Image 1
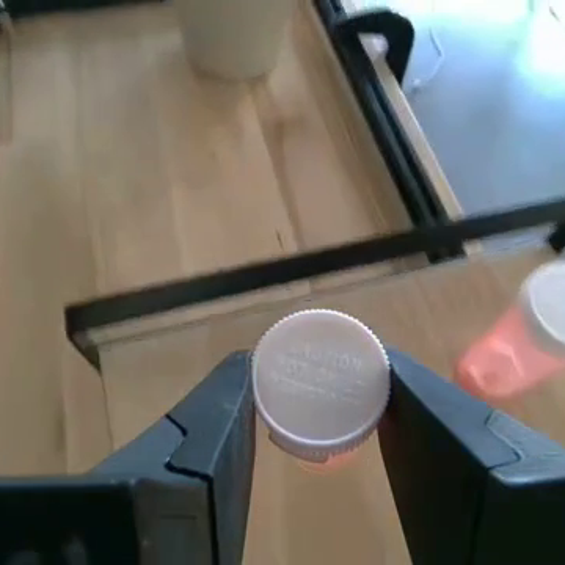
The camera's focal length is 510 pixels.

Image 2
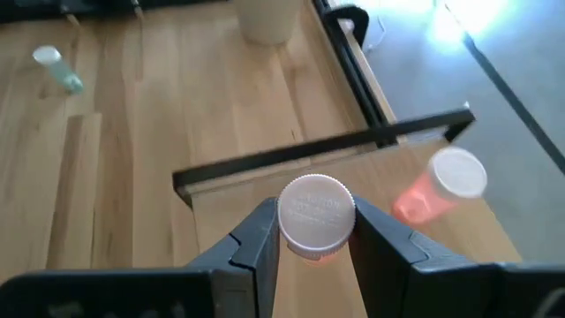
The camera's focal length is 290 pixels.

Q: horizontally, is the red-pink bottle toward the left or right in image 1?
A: right
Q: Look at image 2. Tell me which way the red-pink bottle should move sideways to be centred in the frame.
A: left
